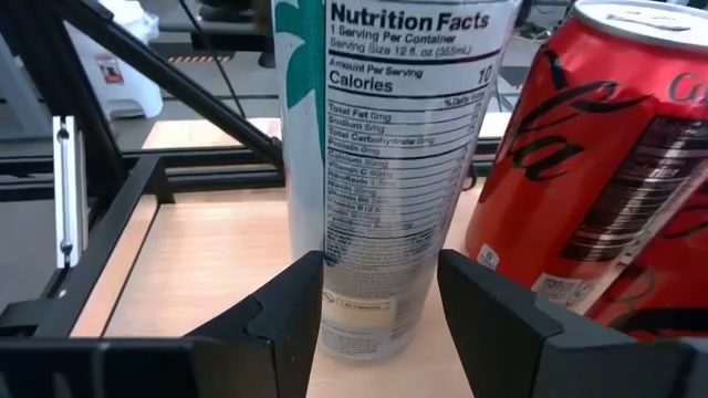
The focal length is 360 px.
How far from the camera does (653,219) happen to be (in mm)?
120

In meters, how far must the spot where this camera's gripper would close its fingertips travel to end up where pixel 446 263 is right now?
0.019

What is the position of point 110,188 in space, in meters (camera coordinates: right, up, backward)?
(-0.278, 0.014, -0.410)

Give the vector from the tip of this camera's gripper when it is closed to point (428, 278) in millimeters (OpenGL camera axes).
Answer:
(16, -8, -14)

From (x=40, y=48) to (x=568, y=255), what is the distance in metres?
0.431

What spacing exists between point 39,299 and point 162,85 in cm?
22.4

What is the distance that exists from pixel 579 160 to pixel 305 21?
9.8 centimetres

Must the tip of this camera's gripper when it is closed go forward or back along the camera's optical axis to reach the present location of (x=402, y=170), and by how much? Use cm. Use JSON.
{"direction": "back", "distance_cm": 2.4}

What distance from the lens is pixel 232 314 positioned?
66mm

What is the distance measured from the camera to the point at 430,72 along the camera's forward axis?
0.071m

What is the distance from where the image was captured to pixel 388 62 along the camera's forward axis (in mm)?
70

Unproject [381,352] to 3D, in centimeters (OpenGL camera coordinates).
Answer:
(1.2, -5.9, -14.0)

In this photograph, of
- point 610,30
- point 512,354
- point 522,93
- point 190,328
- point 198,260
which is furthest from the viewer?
point 198,260

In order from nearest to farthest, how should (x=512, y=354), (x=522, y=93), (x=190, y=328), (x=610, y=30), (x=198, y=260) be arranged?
(x=512, y=354) < (x=610, y=30) < (x=522, y=93) < (x=190, y=328) < (x=198, y=260)

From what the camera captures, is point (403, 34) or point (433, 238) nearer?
point (403, 34)

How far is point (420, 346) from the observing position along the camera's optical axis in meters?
0.158

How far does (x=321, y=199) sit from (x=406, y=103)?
0.115ft

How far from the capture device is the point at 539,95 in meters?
0.123

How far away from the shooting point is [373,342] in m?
0.134

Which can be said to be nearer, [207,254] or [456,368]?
[456,368]

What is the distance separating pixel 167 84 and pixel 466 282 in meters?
0.366

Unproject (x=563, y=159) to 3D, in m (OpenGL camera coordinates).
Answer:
(0.072, 0.014, -0.120)

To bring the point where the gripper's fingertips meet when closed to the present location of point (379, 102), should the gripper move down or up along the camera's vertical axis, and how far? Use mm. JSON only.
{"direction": "up", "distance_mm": 39}

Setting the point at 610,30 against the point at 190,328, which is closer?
the point at 610,30

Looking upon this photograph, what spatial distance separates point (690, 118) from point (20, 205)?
56.1cm

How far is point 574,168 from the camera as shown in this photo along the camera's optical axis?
118 millimetres

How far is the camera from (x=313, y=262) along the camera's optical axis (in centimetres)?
9.4
